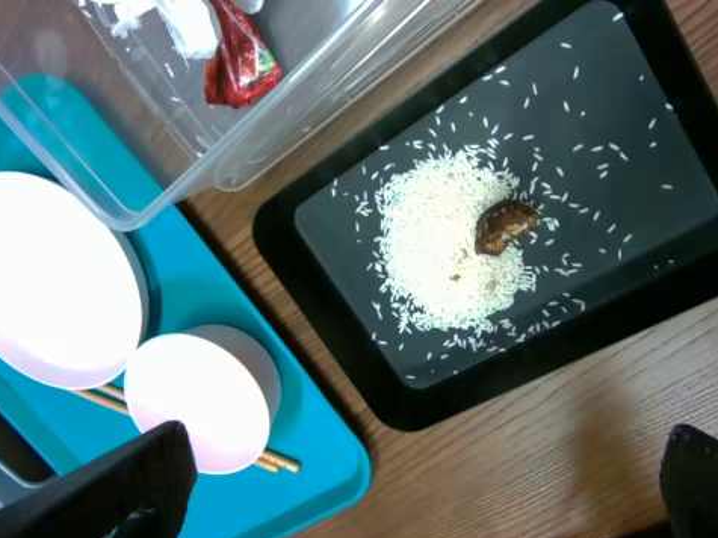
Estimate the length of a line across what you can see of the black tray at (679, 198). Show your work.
Physical span ≈ 28.0 cm
Edges: (308, 315), (715, 106)
Span in the image = √((715 − 308)² + (315 − 106)²) = 458 px
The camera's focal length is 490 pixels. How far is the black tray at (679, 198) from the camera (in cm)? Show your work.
Distance = focal length × physical span ÷ span in the image = 490 × 28.0 ÷ 458 = 30.0 cm
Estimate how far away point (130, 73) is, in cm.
34.0
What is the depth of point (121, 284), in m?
0.394
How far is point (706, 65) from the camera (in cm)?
27.3
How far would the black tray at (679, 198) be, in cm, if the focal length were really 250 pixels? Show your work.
Distance = focal length × physical span ÷ span in the image = 250 × 28.0 ÷ 458 = 15.3 cm
